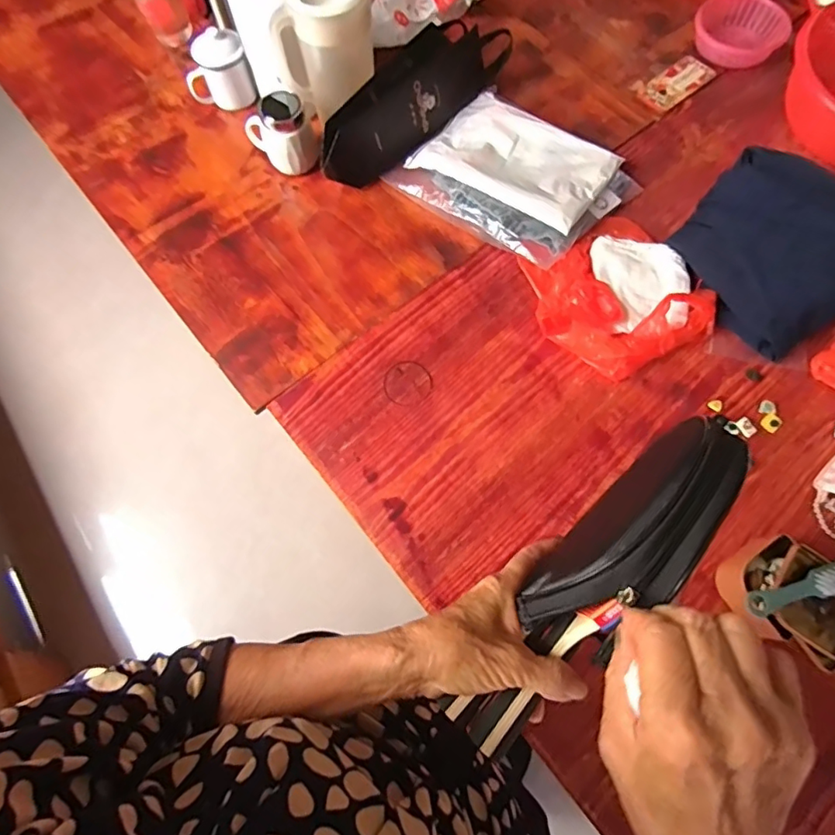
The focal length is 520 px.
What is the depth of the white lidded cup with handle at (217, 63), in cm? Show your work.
Edges: (223, 28), (223, 110)
Physical size: about 15.2 cm
Size in pixels = 110 - 28 = 82 px
Distance = focal length * physical size / size in pixels = 520 * 15.2 / 82 = 96.4 cm
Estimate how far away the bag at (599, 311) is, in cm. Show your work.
Edges: (573, 355), (709, 290)
Physical size: about 23.8 cm
Size in pixels = sqrt((709 - 573)^2 + (355 - 290)^2) = 151 px
Distance = focal length * physical size / size in pixels = 520 * 23.8 / 151 = 82.0 cm
